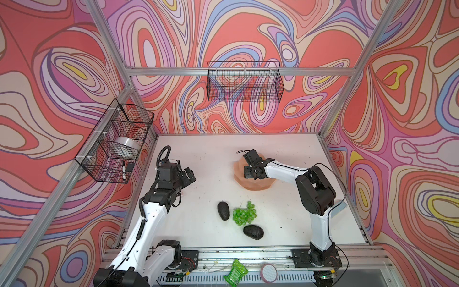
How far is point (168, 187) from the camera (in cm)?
59.8
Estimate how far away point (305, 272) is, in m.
0.730
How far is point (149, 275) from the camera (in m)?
0.472
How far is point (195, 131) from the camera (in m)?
1.252
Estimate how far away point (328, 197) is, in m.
0.559
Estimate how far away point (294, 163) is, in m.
1.084
